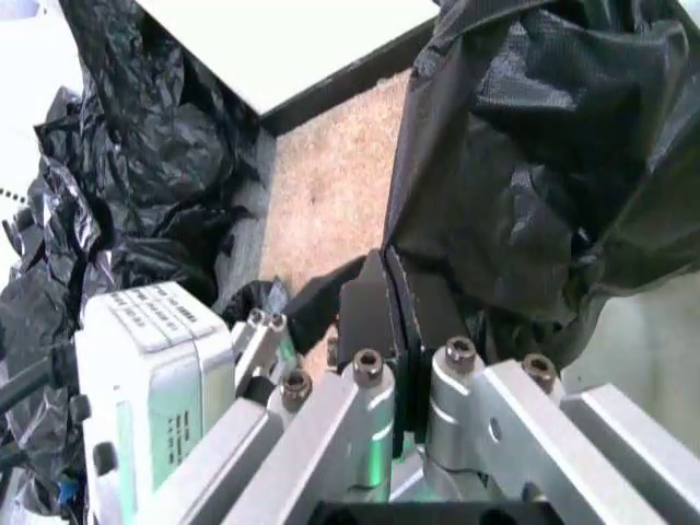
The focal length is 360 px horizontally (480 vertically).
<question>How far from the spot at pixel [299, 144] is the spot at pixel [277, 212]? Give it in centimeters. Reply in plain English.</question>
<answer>It comes to 11.4 cm.</answer>
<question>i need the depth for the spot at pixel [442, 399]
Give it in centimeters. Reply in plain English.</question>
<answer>Close to 8.5 cm.</answer>
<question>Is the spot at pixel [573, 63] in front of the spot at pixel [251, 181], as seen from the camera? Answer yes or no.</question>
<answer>yes</answer>
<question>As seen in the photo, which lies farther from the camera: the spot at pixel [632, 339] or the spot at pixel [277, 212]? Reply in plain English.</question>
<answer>The spot at pixel [277, 212] is deeper.</answer>
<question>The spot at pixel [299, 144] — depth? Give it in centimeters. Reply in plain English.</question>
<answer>Somewhere near 73.2 cm.</answer>
